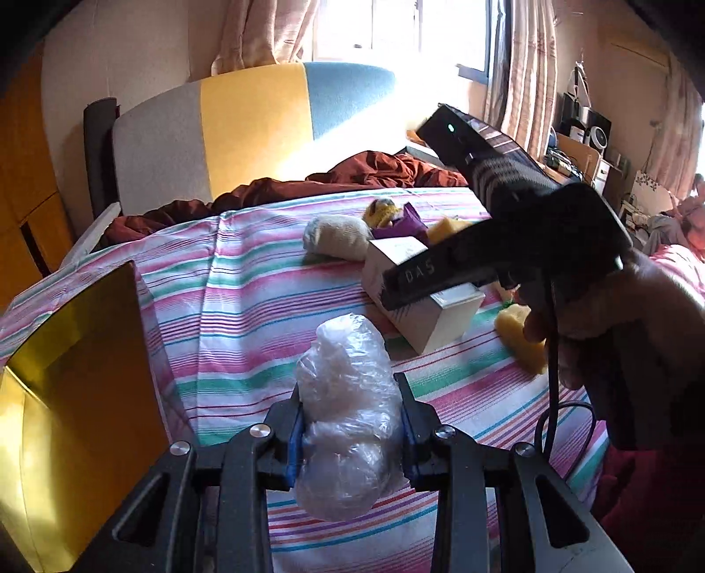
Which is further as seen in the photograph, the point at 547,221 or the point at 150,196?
the point at 150,196

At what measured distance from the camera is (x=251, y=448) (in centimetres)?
6.6

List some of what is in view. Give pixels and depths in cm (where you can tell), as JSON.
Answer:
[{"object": "crumpled clear plastic bag", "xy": [346, 423]}, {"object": "striped tablecloth", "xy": [246, 308], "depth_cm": 25.1}]

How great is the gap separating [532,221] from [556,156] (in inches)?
76.84

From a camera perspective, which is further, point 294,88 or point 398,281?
point 294,88

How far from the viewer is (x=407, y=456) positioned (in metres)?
0.074

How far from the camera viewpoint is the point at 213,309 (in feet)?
0.797

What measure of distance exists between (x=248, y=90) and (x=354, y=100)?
0.383m

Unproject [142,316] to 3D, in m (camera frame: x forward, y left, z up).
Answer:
(0.164, 0.161, -0.006)

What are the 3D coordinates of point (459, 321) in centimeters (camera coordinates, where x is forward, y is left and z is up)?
(19.8, -8.4, -1.0)

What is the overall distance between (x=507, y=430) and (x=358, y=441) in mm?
145

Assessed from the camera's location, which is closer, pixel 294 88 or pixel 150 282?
pixel 150 282

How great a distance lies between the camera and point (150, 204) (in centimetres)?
71.9

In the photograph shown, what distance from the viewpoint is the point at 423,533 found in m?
0.112

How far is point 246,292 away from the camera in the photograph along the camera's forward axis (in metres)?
0.270

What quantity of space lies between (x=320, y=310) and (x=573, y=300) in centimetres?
19.9

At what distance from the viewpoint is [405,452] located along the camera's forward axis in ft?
0.249

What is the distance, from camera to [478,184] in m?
0.103
